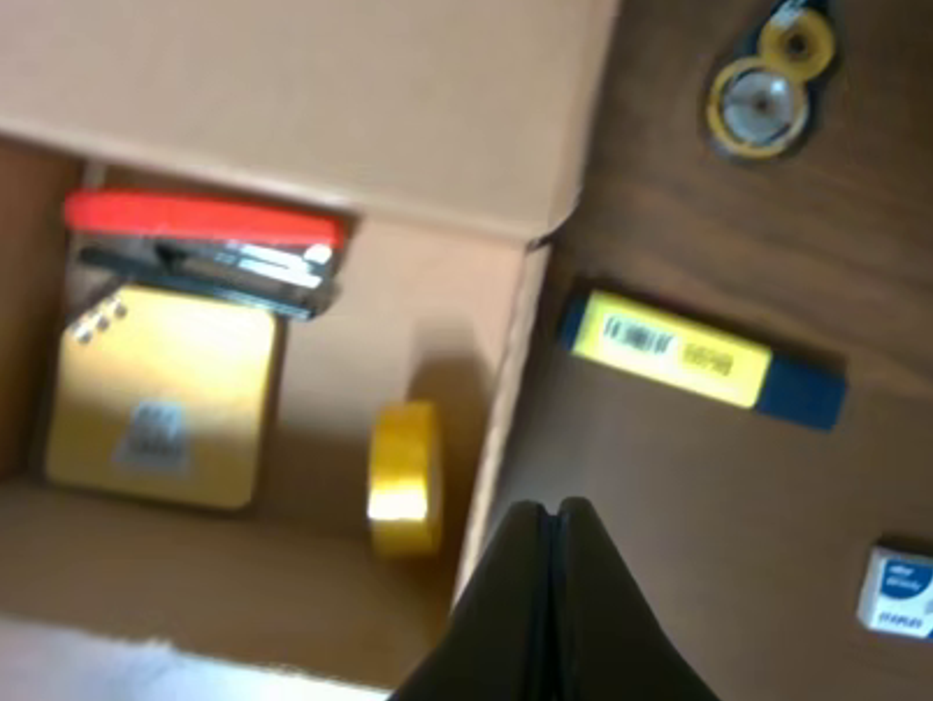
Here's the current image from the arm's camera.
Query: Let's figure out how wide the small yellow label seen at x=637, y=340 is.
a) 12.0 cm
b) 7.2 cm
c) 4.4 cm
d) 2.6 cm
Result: d
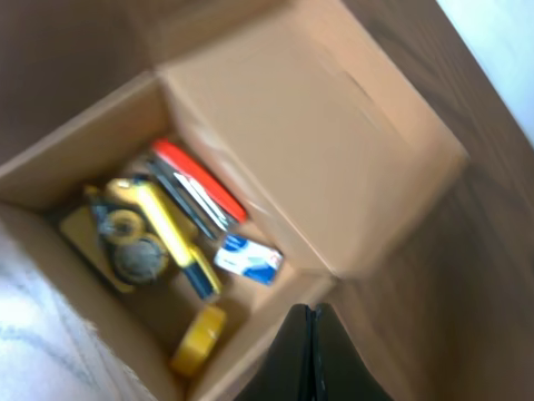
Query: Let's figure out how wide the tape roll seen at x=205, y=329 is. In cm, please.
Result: 2.2 cm
